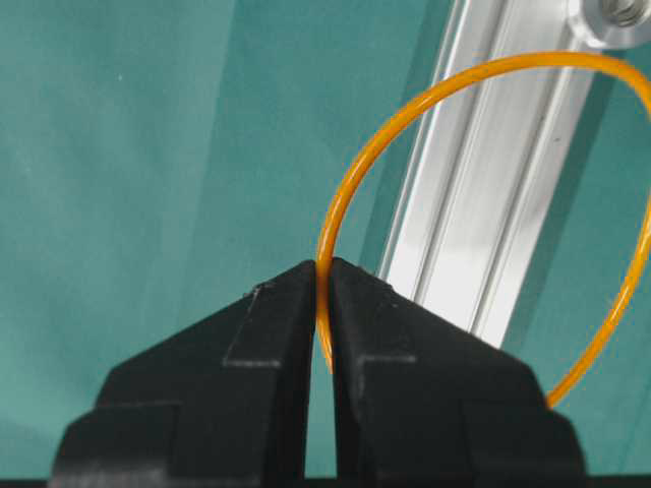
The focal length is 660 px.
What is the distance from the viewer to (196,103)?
0.29 metres

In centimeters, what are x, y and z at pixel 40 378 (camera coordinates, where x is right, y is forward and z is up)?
(-14.3, 33.7, -6.4)

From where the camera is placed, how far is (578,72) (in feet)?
0.86

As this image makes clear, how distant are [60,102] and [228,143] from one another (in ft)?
0.25

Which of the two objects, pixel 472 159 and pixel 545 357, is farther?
pixel 545 357

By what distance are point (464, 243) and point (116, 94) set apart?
16.7 cm

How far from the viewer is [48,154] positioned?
29.8cm

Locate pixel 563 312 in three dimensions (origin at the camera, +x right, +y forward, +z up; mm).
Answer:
(122, 334, -30)

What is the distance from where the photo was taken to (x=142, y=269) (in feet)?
1.05

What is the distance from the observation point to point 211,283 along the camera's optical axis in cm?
32.4

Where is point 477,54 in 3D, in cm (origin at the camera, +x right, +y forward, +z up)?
(6.2, 26.1, 7.9)

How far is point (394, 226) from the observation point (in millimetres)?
300

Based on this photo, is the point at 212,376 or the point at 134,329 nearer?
the point at 212,376

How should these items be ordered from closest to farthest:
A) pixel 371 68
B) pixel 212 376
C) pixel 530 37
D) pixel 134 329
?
1. pixel 212 376
2. pixel 530 37
3. pixel 371 68
4. pixel 134 329

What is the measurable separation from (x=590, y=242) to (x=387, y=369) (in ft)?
0.88

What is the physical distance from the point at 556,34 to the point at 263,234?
0.502 ft

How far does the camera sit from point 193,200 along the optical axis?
30.8 cm

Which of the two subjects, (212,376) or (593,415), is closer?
(212,376)

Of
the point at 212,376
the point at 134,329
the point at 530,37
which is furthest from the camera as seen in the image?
the point at 134,329

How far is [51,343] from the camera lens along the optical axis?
13.00 inches

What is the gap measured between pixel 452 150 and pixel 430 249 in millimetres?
45

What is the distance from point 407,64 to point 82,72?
0.14 metres

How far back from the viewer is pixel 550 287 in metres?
0.33
